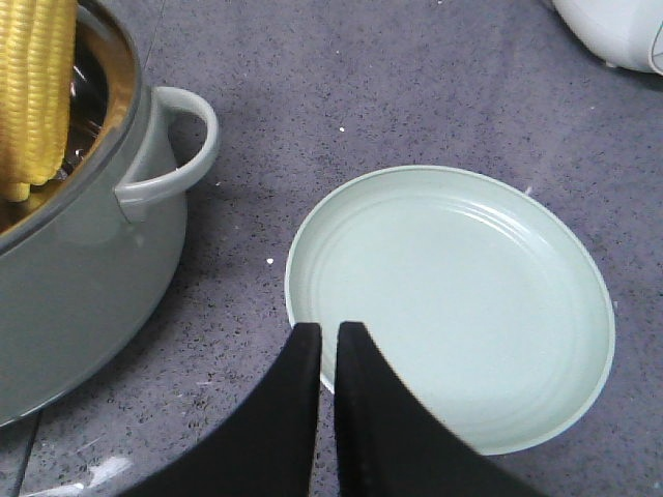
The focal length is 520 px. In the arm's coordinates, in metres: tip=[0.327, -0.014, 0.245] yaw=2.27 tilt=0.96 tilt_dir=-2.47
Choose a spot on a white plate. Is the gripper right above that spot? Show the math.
White plate: at (478, 294)
Where the gripper would land: (308, 484)
Gap right in the picture ≈ 0.107 m
Gap up in the picture ≈ 0.114 m
Picture right, in the arm's axes = (cos(yaw), sin(yaw)) = (cos(2.27), sin(2.27)) = (-0.644, 0.765)
Picture up, in the arm's axes = (-sin(yaw), cos(yaw)) = (-0.765, -0.644)
Move = gap right × picture right + gap up × picture up = 0.107 × (-0.644, 0.765) + 0.114 × (-0.765, -0.644) = (-0.156, 0.008) m
Goal = tip + move = (0.327, -0.014) + (-0.156, 0.008) = (0.171, -0.006) m
Length of the move = √((-0.156)² + 0.008²) = 0.156 m
Lined up (within 0.02 m)? 0.156 ≥ 0.02, so no
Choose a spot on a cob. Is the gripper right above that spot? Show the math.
Cob: at (37, 28)
Where the gripper would land: (308, 484)
Gap right in the picture ≈ -0.146 m
Gap up in the picture ≈ 0.185 m
Picture right, in the arm's axes = (cos(yaw), sin(yaw)) = (cos(2.27), sin(2.27)) = (-0.644, 0.765)
Picture up, in the arm's axes = (-sin(yaw), cos(yaw)) = (-0.765, -0.644)
Move = gap right × picture right + gap up × picture up = -0.146 × (-0.644, 0.765) + 0.185 × (-0.765, -0.644) = (-0.048, -0.231) m
Goal = tip + move = (0.327, -0.014) + (-0.048, -0.231) = (0.279, -0.245) m
Length of the move = √((-0.048)² + (-0.231)²) = 0.236 m
Lined up (within 0.02 m)? 0.236 ≥ 0.02, so no
